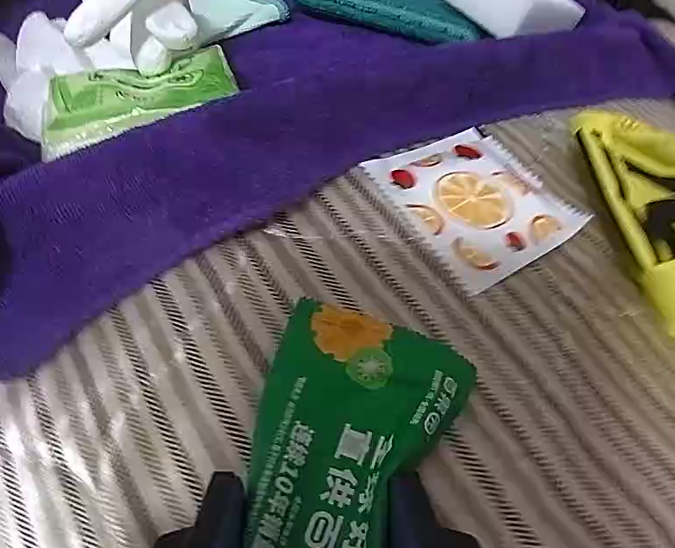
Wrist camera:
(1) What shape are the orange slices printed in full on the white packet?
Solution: Round
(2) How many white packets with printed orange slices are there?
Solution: One
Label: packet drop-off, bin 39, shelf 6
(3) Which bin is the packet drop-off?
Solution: The packet drop-off is bin 39.
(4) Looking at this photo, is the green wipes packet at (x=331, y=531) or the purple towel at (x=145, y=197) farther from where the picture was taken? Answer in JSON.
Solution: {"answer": "purple towel"}
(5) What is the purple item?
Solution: It is a purple towel or cloth.
